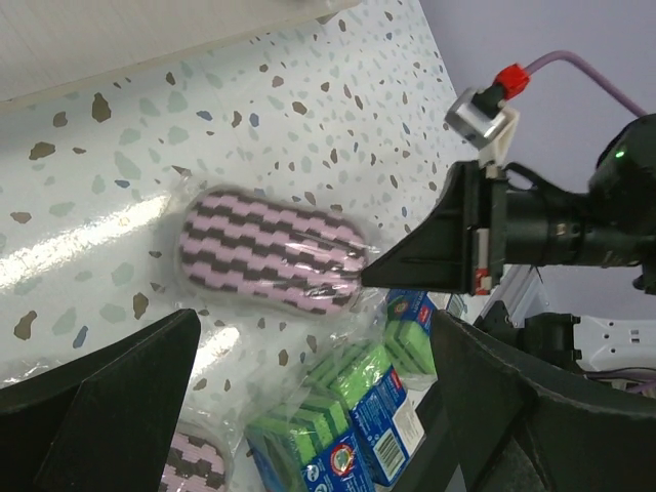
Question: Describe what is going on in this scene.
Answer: A black robot gripper reaches in from the right, its tip at the end of a pink and dark checkered item in clear plastic. The item lies on a pale speckled surface, with green packs with blue labels nearby. Dark gripper fingers also show at the bottom of the view.

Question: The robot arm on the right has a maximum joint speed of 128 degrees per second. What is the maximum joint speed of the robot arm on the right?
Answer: 128 degrees per second

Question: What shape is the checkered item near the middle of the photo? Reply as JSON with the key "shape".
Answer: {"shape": "rounded rectangle"}

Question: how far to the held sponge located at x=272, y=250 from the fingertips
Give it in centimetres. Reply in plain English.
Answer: From the end effector fingertips to the held sponge located at x=272, y=250 it is 17.0 cm.

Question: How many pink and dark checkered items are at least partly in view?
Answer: Two

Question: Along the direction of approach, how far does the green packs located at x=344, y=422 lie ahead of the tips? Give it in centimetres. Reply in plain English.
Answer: Projected onto the approach axis, the distance from the fingertips to the green packs located at x=344, y=422 comes to 3.7 cm.

